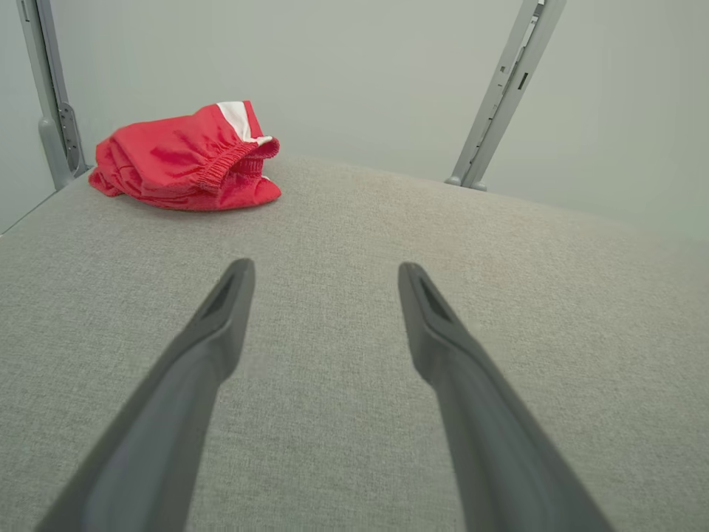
> The spot at pixel x=407, y=222 vs the crumpled red garment at x=182, y=158: is the first one nearer the camera?
A. Yes
B. No
B.
> Can you tell me which is farther away, the spot at pixel x=671, y=74 or the spot at pixel x=276, y=229?
A. the spot at pixel x=276, y=229
B. the spot at pixel x=671, y=74
B.
> Distance from camera: which is greater, the spot at pixel x=275, y=212 or the spot at pixel x=686, y=117?
A. the spot at pixel x=275, y=212
B. the spot at pixel x=686, y=117
B.
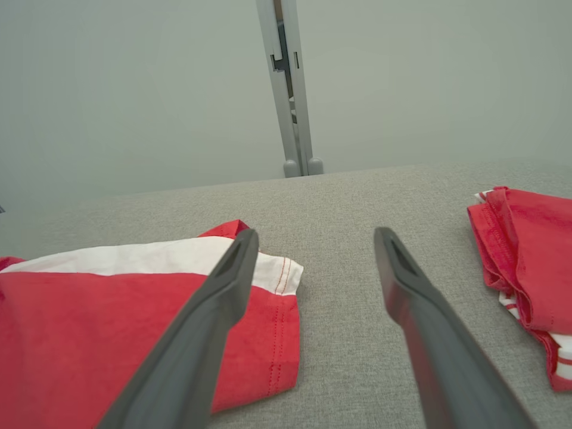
> The spot at pixel x=270, y=380 vs the grey metal post at x=288, y=90: is the first one nearer the camera?
A. No
B. Yes
B.
> Can you tell me which is farther away, the spot at pixel x=203, y=293 or the plain pale wall at x=102, y=90?
A. the plain pale wall at x=102, y=90
B. the spot at pixel x=203, y=293
A.
> Distance from camera: which is greater, the spot at pixel x=2, y=157 or the spot at pixel x=231, y=394?
A. the spot at pixel x=231, y=394
B. the spot at pixel x=2, y=157
B.
